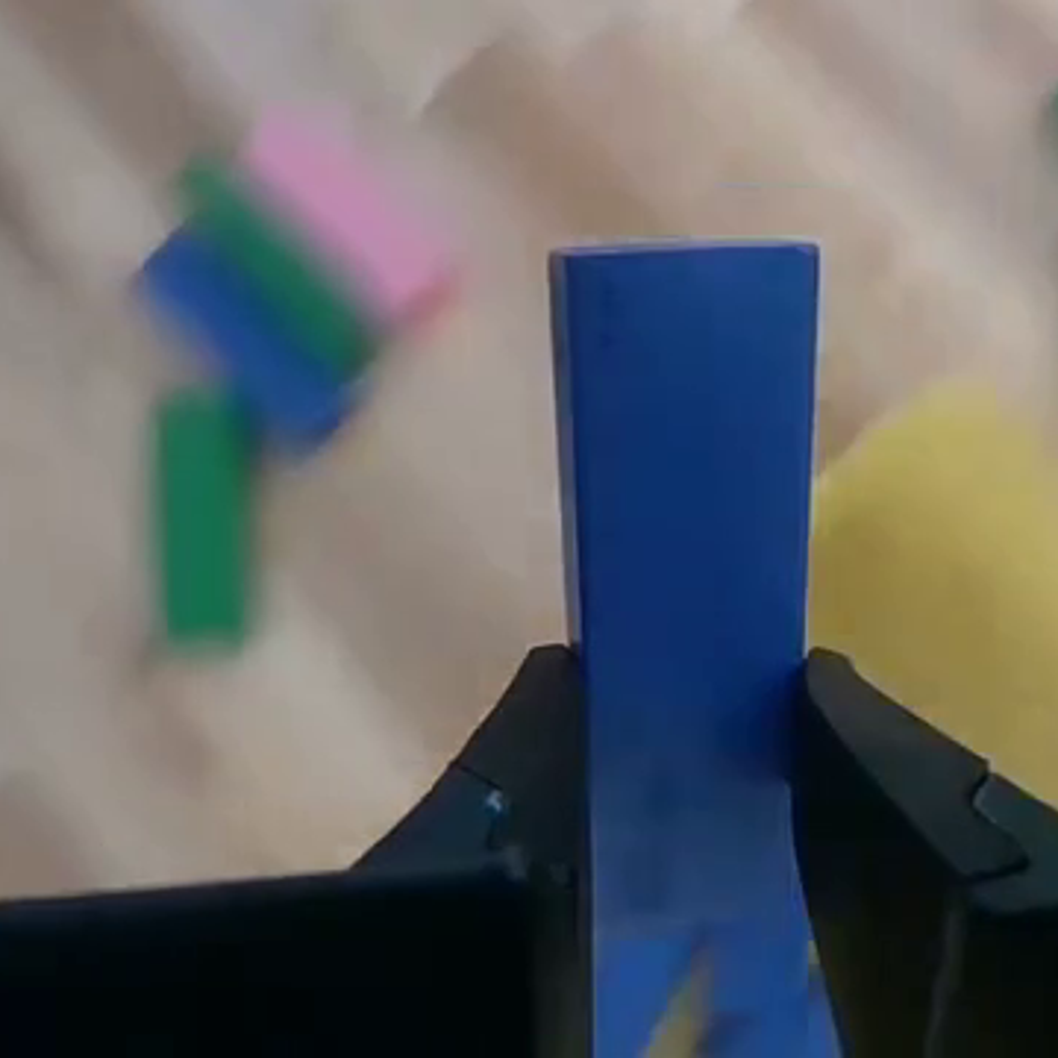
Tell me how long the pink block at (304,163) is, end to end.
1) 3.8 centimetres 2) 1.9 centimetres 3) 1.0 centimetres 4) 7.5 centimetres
4) 7.5 centimetres
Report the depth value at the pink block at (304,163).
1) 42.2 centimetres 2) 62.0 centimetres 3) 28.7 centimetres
3) 28.7 centimetres
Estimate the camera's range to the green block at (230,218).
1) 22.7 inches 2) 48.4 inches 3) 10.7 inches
3) 10.7 inches
